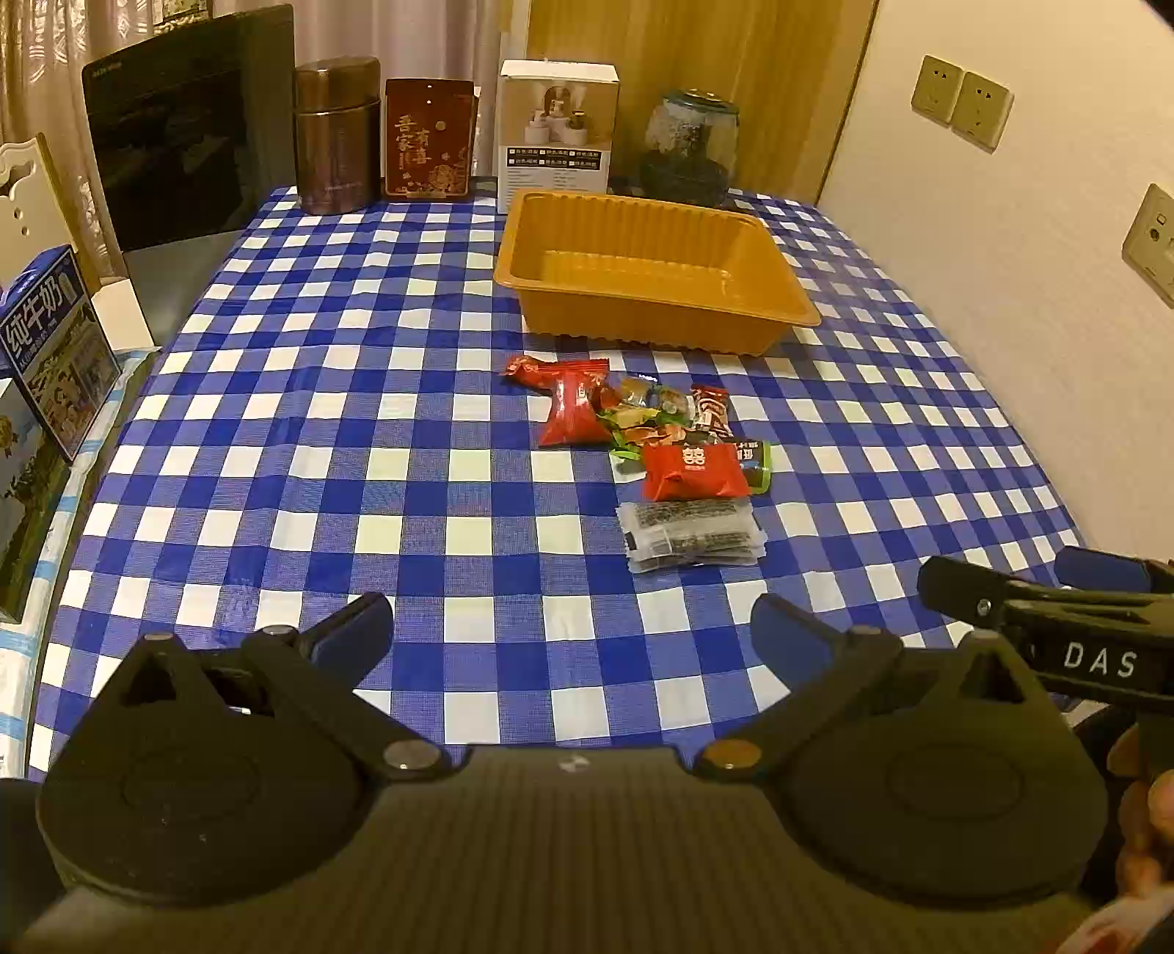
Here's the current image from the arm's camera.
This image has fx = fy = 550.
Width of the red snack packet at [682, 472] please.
Something like 3.4 cm.
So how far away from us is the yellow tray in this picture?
Maybe 55.9 cm.
